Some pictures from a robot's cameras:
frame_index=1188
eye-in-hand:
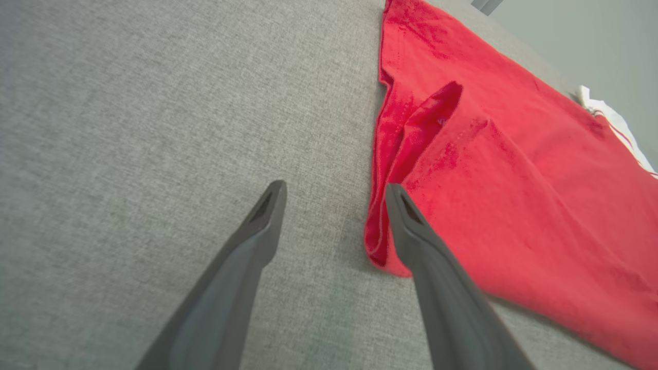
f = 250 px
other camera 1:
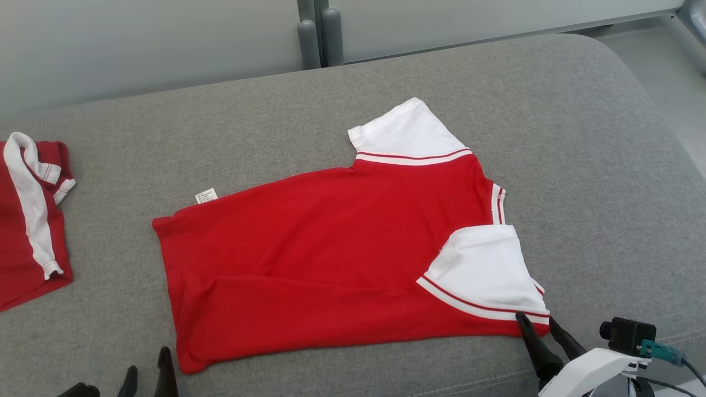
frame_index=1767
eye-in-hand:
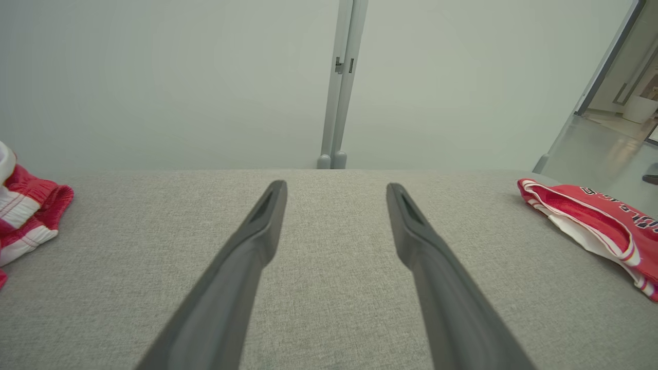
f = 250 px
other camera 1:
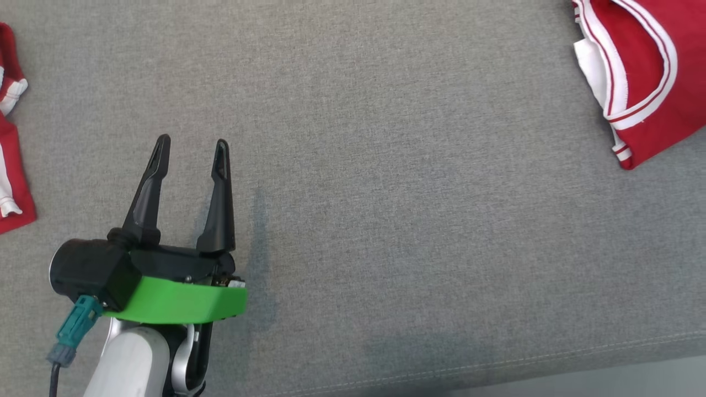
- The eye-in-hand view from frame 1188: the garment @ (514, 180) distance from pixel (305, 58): 14.3 cm
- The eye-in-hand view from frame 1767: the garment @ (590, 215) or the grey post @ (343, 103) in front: The garment
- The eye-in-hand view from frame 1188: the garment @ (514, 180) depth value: 14.8 cm
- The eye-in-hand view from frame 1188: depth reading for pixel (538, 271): 13.6 cm
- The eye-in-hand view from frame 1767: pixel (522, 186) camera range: 37.1 cm
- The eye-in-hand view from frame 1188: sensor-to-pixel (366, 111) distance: 14.3 cm
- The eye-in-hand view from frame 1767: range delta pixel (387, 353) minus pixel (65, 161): -36.8 cm
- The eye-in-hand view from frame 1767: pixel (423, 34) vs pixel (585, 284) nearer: Pixel (585, 284)
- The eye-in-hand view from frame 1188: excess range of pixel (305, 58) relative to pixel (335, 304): 3.6 cm
